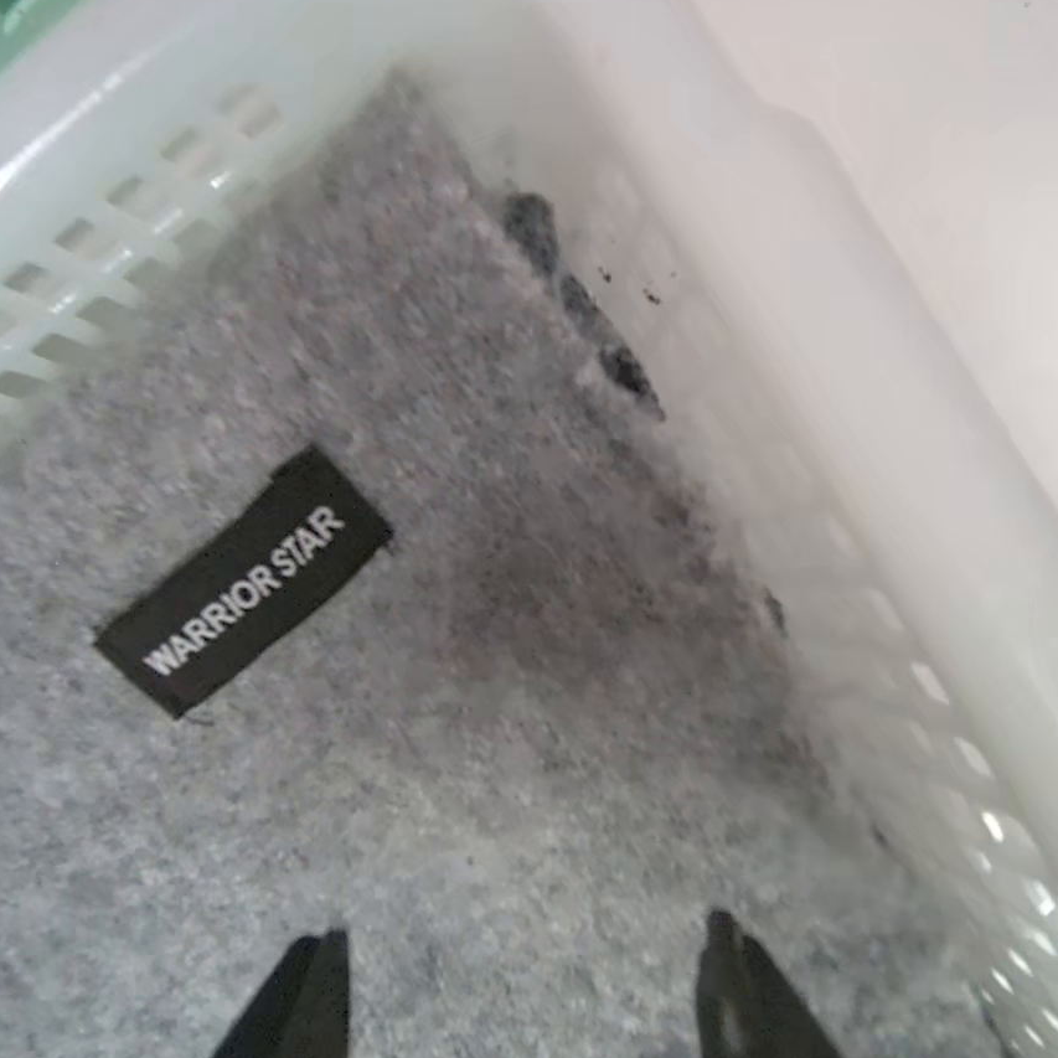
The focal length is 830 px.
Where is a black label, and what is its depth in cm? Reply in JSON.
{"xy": [309, 531], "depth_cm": 12.8}
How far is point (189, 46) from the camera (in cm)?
10.8
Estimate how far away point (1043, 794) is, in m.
0.09
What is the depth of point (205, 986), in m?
0.14
